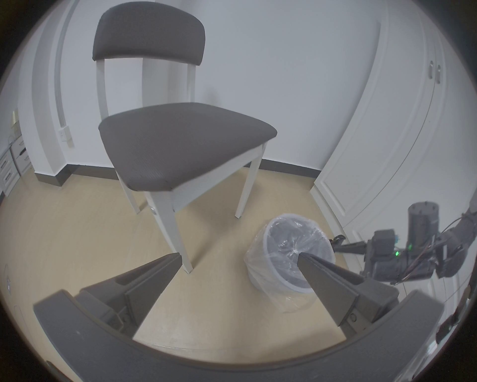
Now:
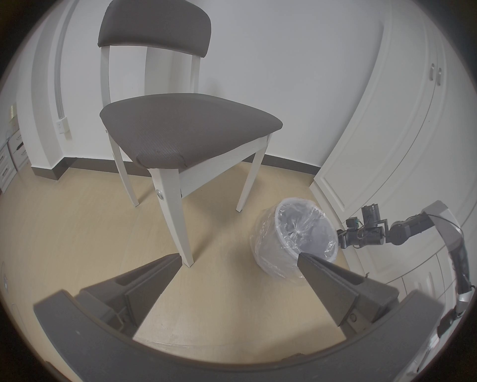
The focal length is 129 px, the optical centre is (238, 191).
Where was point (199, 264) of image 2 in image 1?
[197, 270]
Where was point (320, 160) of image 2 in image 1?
[320, 163]
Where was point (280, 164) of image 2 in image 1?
[280, 168]
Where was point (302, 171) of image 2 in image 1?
[303, 175]
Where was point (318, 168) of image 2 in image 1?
[318, 171]
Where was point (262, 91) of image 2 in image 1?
[259, 97]
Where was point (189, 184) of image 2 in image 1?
[180, 199]
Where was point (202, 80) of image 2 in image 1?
[198, 89]
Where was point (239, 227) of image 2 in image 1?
[237, 234]
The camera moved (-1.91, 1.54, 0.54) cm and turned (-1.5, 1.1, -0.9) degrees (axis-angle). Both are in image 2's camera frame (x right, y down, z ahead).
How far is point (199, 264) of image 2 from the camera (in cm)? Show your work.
In image 1: (197, 270)
Lens distortion: too large to triangulate
Estimated depth ≈ 41.2 cm
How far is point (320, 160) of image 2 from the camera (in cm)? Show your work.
In image 1: (320, 163)
Lens distortion: too large to triangulate
Estimated depth ≈ 102.4 cm
